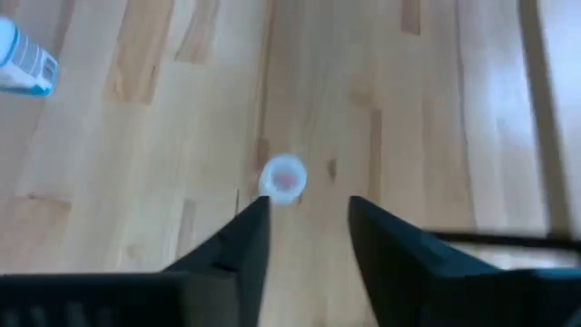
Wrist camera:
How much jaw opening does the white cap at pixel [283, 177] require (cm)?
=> 3.9 centimetres
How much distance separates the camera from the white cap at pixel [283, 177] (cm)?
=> 26.7 centimetres
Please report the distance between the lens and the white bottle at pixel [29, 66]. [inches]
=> 8.7 inches
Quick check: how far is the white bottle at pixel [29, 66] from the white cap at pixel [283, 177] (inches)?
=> 8.5 inches
